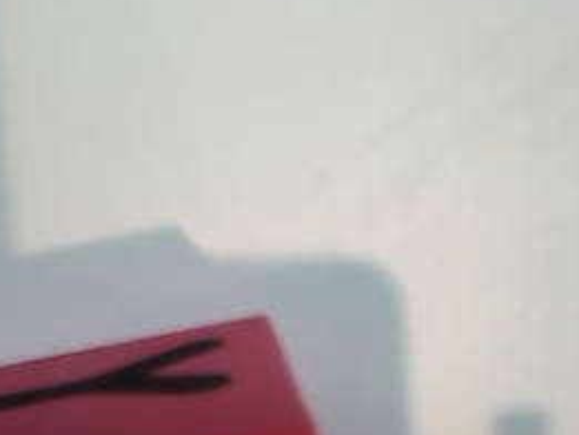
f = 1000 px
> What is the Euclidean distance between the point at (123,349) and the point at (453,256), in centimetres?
Estimated: 4.7 centimetres.
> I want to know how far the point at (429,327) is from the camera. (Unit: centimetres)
It's about 14.1 centimetres away.
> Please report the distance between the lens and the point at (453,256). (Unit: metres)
Estimated at 0.140 metres.
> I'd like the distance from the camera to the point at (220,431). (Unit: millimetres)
Looks like 86 millimetres.
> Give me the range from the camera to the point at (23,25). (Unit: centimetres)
Somewhere near 13.1 centimetres.
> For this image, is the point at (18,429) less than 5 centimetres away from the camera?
No
